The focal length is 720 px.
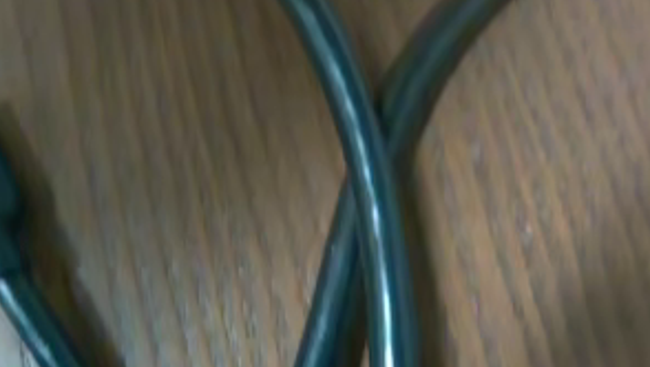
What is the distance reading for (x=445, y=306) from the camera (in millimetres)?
105

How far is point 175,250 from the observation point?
0.102 metres

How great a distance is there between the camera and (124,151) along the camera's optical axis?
0.343ft

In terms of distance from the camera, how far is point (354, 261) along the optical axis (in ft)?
0.334

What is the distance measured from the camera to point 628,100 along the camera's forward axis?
11.6 cm

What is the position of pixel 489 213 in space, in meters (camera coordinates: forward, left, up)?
(0.109, -0.024, -0.005)

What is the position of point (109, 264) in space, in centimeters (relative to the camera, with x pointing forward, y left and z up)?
(10.0, 3.1, -1.2)

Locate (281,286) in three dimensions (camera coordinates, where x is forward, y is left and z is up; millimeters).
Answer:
(103, 6, -15)

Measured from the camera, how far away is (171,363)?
0.098 m

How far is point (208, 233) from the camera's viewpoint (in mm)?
103

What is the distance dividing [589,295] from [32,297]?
0.260ft

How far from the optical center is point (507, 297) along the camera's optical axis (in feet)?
0.349

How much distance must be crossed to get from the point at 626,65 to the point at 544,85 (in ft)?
0.043

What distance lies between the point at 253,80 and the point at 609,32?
0.055 m

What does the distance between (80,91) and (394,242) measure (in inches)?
2.03

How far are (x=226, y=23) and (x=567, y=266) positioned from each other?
2.44 inches

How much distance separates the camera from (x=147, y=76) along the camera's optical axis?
0.353 feet
